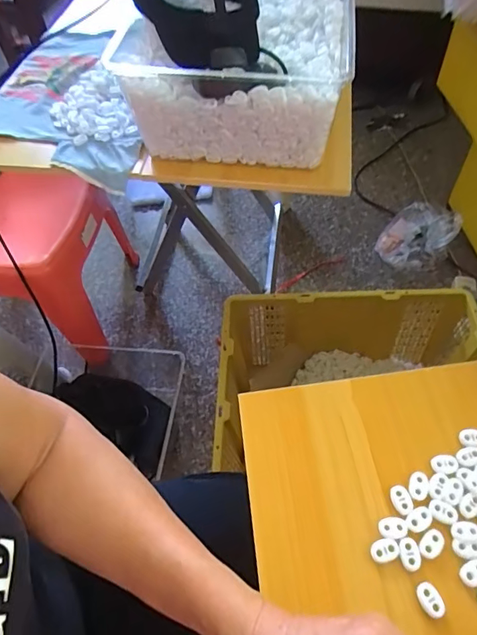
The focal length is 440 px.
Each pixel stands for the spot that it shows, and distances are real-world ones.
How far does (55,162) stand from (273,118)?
32.0 cm

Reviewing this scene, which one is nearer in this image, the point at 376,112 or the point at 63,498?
the point at 63,498

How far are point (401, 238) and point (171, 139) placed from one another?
0.770 metres

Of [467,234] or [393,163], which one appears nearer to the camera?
[467,234]

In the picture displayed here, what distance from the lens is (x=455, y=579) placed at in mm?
333

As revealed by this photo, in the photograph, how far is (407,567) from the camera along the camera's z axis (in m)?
0.340

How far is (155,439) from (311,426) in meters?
0.597

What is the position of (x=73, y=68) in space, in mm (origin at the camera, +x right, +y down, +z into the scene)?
(-285, -434, 766)

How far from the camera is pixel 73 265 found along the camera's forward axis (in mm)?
918

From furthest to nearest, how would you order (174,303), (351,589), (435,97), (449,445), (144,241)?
(435,97)
(144,241)
(174,303)
(449,445)
(351,589)

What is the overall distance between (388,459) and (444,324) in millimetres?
573

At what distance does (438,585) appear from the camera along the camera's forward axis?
1.089 ft

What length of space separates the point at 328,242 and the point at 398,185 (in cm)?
30.8

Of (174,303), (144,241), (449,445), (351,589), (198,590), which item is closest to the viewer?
(198,590)

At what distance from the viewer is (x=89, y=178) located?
630mm

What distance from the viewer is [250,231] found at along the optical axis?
125.8 centimetres

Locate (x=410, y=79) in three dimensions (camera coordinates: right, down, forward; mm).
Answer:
(559, -773, 1376)

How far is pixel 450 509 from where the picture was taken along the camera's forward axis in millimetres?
357

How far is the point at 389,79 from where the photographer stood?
4.428ft

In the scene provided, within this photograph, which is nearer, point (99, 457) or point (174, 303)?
point (99, 457)

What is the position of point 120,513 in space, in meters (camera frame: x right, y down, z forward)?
(-0.085, 0.141, 0.327)

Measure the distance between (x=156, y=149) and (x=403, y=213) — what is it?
0.801 meters

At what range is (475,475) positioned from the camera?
1.205 ft
